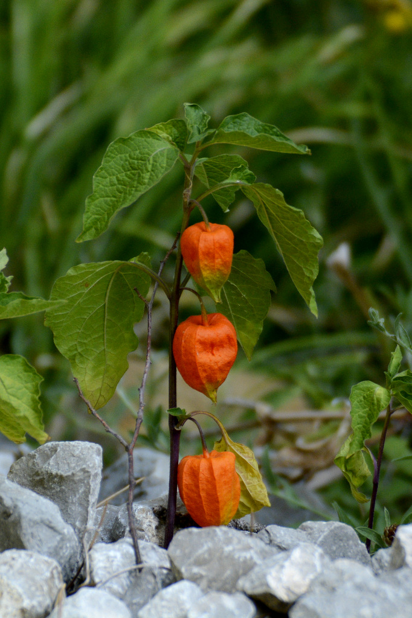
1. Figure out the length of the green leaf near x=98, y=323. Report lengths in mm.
94
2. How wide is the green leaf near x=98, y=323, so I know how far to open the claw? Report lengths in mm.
60
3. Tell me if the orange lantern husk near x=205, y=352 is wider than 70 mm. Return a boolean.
False
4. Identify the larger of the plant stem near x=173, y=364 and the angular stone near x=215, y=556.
plant stem
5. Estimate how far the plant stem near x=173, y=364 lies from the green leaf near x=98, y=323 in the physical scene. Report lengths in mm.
57
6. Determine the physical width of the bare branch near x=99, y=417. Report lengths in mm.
3
